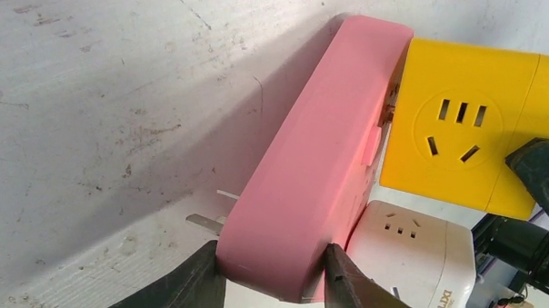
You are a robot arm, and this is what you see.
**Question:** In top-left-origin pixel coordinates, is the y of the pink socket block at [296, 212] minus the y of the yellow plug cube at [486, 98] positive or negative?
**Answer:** Positive

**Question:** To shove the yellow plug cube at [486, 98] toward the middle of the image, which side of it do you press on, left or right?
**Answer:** Right

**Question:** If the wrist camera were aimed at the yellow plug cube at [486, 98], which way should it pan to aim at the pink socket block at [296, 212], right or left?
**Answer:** Left

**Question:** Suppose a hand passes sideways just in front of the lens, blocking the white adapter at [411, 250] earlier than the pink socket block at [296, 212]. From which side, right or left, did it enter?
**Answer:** Right

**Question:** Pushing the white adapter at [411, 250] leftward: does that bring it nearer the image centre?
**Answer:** Yes

